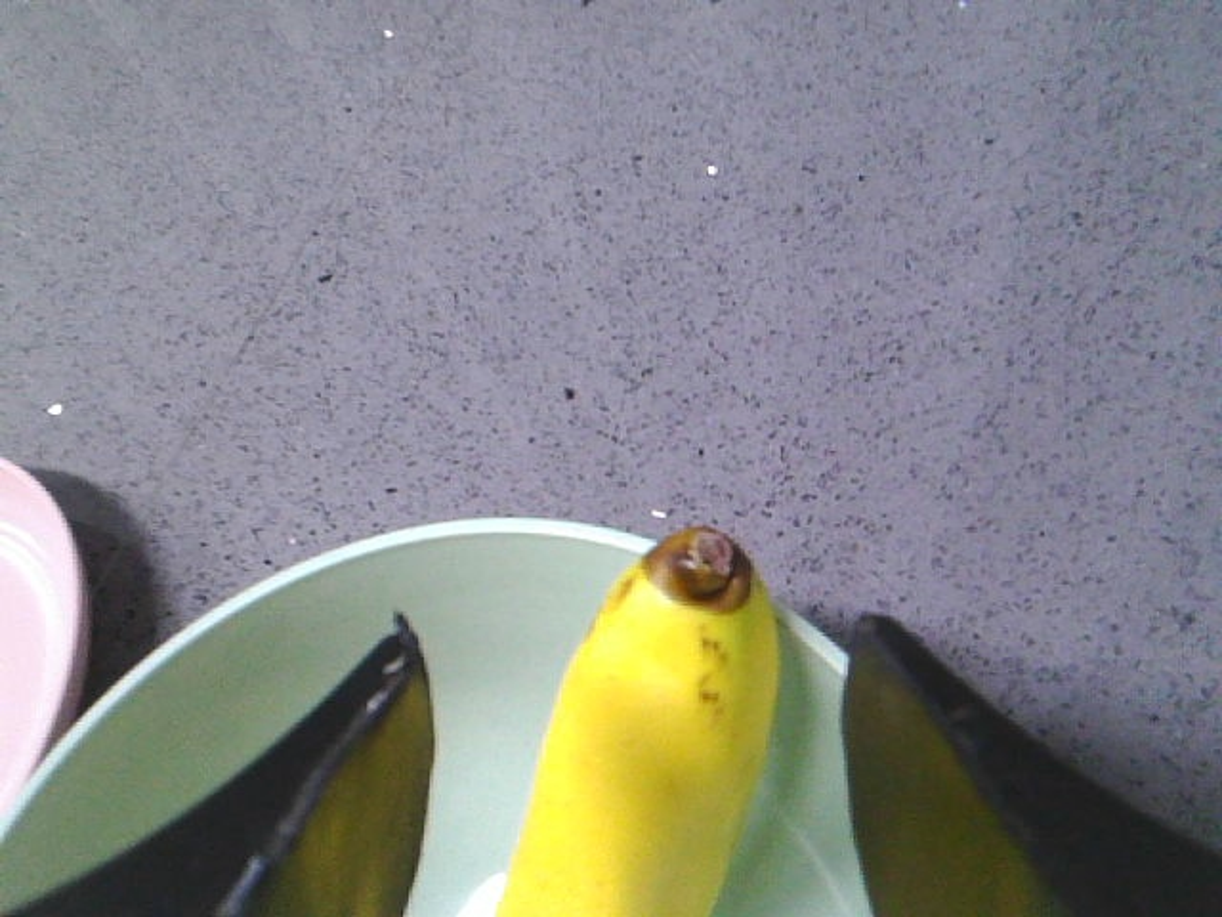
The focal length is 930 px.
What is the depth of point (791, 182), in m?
0.362
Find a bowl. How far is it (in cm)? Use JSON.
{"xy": [499, 597], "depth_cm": 20.1}
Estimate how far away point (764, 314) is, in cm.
32.9
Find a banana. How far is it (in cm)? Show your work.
Position in the image: (655, 746)
Opposite edges: (554, 707), (760, 769)
Size in pixels = sqrt((760 - 554)**2 + (769 - 707)**2) = 215 px
Physical size ~ 3.9 cm
Distance = focal length * physical size / size in pixels = 930 * 3.9 / 215 = 16.9 cm
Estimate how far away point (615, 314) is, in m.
0.342
